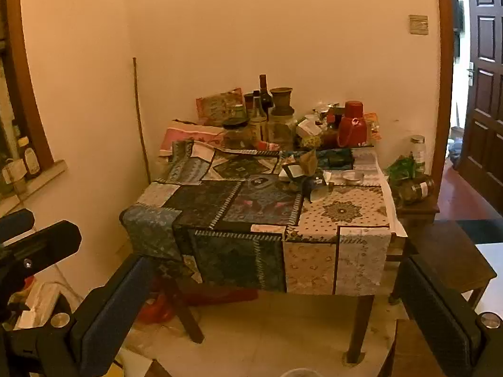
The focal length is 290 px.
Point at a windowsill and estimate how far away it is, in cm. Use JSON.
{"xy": [54, 174], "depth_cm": 89.2}
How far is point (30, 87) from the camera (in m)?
0.764
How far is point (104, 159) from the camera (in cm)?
120.0
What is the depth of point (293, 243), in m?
0.651
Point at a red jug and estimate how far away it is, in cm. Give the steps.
Location: (353, 129)
Edges: (352, 100), (352, 146)
Size in the image = 146 - 100 = 46 px
Real size: about 14.9 cm
Distance from the camera = focal length * real size / size in the image = 290 * 14.9 / 46 = 93.9 cm
